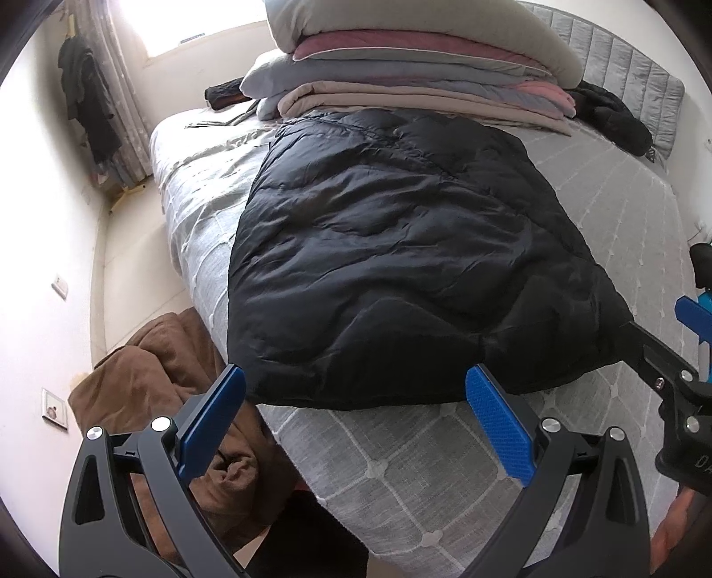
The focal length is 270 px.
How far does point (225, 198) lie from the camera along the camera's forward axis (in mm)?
367

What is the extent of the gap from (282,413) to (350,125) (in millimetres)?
283

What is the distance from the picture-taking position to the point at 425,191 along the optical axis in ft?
0.568

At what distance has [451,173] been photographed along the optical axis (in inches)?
7.75

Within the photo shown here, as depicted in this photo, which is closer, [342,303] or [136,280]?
[342,303]

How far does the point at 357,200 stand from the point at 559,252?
151 mm

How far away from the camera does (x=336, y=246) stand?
0.523 feet

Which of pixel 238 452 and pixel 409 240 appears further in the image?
pixel 238 452

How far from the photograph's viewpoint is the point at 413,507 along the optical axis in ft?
0.469

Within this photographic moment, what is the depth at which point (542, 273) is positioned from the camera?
14.2cm

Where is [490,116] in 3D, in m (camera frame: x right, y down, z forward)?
(0.377, -0.484, 0.576)

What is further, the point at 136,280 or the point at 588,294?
the point at 136,280

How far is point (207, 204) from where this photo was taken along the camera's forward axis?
1.166 ft

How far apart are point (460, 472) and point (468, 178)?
0.224 m

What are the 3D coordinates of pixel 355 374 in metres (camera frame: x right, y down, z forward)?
(0.001, 0.041, 0.131)

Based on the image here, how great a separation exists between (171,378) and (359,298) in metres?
0.305

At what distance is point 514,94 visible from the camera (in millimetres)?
539

